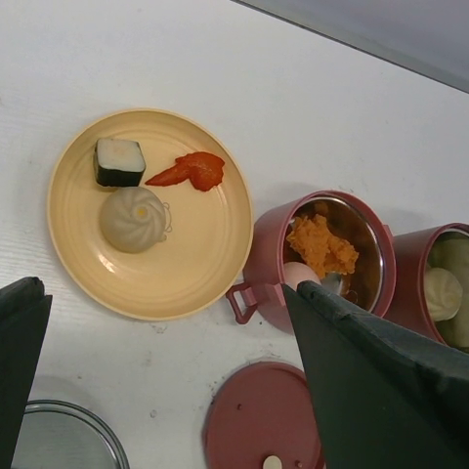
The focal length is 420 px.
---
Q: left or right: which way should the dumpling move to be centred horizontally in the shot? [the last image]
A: Right
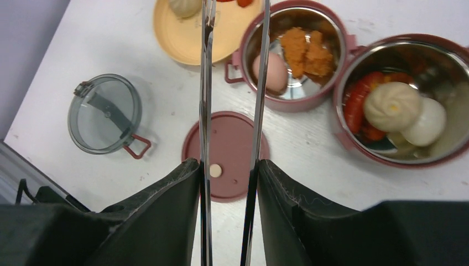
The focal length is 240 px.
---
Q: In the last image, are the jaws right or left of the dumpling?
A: Left
